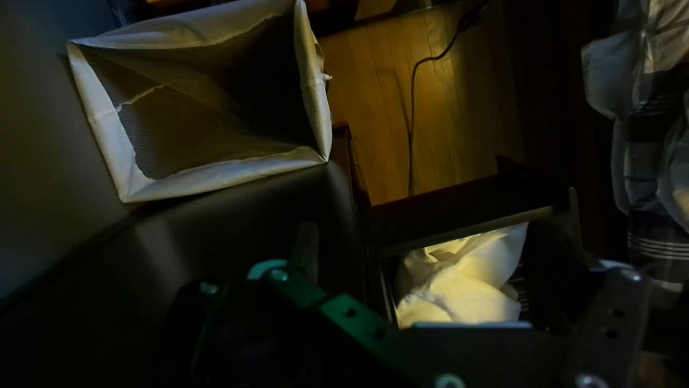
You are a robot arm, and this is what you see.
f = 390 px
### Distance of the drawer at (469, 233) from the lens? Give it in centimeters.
47.0 cm

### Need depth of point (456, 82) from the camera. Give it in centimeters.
130.6 cm

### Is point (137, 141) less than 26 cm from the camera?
No

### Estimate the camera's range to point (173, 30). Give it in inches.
17.8 in

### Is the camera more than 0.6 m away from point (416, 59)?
Yes

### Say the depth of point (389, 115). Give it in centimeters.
132.7 cm

